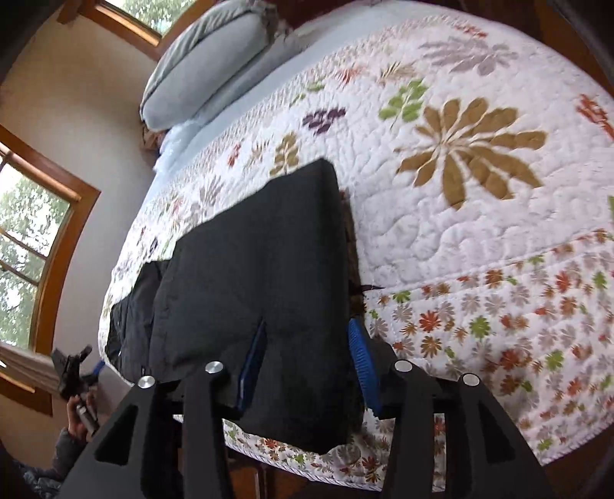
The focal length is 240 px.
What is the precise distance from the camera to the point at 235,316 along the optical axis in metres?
0.165

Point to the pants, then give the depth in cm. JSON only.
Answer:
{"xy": [249, 276], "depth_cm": 16.9}

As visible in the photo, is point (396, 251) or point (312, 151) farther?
point (312, 151)

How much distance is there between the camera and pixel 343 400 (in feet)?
0.376

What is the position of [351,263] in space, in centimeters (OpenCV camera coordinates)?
(3.4, 0.2, 18.1)

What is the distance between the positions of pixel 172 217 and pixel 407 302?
0.641 metres

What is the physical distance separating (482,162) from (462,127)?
0.151ft

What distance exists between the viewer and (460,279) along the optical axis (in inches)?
5.00

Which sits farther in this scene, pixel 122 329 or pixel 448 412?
pixel 122 329

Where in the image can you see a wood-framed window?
[38,230]

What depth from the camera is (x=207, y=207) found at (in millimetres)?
441

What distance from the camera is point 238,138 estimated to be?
1.686 feet

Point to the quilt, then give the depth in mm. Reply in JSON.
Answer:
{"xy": [480, 230], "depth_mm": 126}

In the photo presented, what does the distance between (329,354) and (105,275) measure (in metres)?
1.876

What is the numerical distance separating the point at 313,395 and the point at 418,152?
20.3 centimetres

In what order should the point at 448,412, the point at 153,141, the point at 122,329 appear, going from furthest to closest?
the point at 153,141, the point at 122,329, the point at 448,412

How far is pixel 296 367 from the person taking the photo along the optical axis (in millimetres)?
126

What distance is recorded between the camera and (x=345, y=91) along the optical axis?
298 millimetres

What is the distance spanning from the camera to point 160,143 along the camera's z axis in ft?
5.362

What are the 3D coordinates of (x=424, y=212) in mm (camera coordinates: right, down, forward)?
(86, -35, 156)
